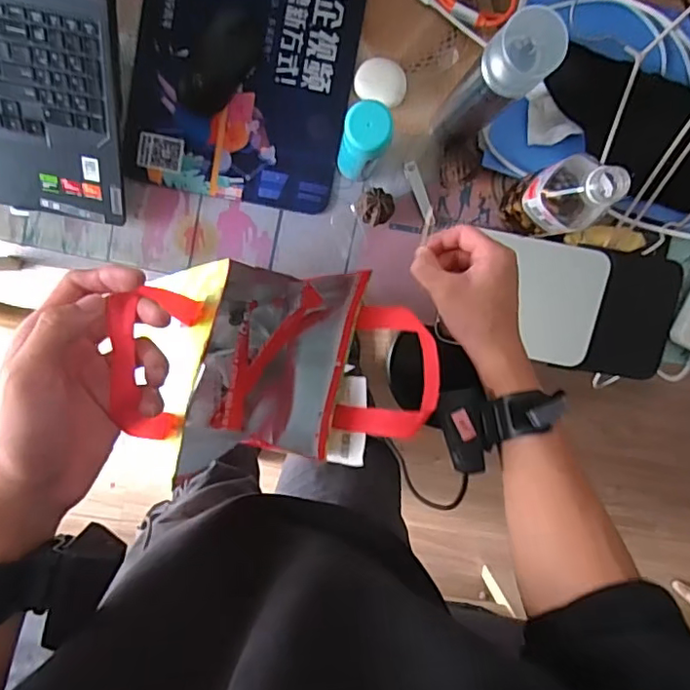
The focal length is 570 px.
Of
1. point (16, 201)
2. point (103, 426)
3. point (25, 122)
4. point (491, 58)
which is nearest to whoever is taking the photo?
point (103, 426)

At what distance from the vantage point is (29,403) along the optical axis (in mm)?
300

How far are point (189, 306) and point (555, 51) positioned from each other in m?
0.356

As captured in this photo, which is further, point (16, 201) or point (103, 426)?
point (16, 201)

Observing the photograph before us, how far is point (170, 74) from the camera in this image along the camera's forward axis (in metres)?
0.649

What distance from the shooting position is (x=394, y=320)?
0.519 m

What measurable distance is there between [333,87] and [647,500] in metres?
1.452

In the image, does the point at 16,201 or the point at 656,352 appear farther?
the point at 656,352

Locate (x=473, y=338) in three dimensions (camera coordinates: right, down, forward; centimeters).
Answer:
(10.9, -0.5, 48.4)

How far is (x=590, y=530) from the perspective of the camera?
414 mm

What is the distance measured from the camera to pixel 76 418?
33.2 cm

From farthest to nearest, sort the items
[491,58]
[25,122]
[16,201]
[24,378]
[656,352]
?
[656,352] > [16,201] > [25,122] > [491,58] > [24,378]

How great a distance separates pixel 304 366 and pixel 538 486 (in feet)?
0.860

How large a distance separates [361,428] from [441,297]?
0.440 ft

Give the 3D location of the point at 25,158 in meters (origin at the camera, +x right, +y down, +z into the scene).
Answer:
(-0.341, -0.199, 0.609)

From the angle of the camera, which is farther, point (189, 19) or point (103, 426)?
point (189, 19)

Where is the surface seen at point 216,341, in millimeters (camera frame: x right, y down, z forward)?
(-177, -5, 791)

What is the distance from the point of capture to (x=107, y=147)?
1.953 ft

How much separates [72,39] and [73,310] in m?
0.353

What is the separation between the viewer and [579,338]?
715mm

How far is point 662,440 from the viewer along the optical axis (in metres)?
1.564

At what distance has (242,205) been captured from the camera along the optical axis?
0.678 m

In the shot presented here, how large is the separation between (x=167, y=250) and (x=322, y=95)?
259 millimetres
